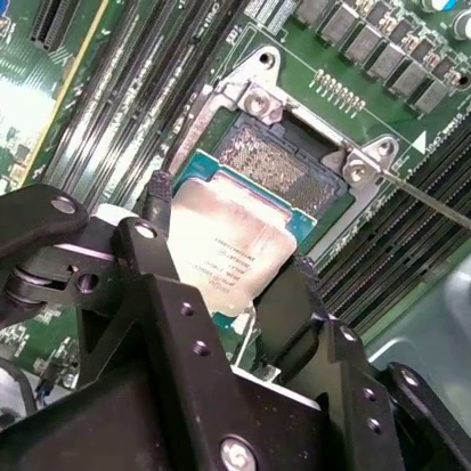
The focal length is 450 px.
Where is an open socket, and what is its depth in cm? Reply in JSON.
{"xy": [279, 154], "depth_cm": 17.0}
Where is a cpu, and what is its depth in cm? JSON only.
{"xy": [234, 254], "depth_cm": 14.7}
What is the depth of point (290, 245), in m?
0.146
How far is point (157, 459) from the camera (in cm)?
6.3
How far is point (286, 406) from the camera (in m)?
0.087
